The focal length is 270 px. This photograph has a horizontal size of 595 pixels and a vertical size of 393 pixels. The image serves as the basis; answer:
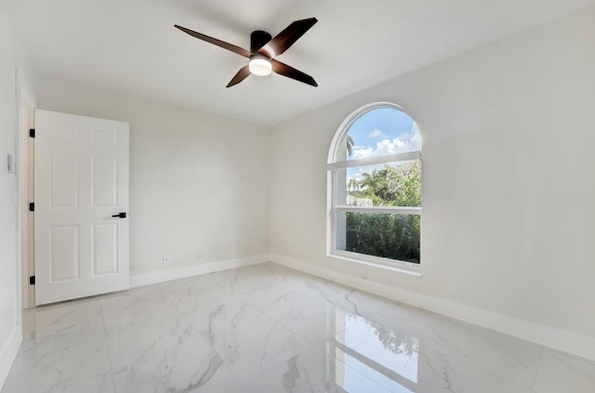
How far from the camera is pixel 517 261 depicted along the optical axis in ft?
7.19

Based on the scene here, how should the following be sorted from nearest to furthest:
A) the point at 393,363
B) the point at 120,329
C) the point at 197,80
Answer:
the point at 393,363, the point at 120,329, the point at 197,80

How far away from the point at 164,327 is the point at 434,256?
8.64 feet

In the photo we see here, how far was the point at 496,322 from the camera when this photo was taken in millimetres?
2269

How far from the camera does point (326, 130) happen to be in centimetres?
384

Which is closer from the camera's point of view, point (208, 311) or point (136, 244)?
point (208, 311)

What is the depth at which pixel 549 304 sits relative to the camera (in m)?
2.04

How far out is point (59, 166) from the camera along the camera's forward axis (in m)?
2.93

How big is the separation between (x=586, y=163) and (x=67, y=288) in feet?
16.0

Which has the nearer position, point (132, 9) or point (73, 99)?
point (132, 9)

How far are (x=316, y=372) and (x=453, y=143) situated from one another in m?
2.32

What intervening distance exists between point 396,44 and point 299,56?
2.88 feet

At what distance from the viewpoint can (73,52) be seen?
2.51 metres

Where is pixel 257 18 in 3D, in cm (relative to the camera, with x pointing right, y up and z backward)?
(-30, 135, -203)

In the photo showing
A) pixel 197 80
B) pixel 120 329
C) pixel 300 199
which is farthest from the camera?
pixel 300 199

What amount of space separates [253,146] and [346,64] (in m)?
2.37

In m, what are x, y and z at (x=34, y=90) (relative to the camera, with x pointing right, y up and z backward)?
(-2.77, 1.12, -2.86)

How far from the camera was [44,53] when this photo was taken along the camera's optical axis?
8.27ft

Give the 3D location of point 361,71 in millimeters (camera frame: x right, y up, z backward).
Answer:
(689, 1337, -2832)

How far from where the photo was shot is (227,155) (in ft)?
14.2

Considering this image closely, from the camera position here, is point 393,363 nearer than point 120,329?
Yes

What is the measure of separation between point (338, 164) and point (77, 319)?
3.30m

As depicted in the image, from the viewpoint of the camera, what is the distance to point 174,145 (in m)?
3.81
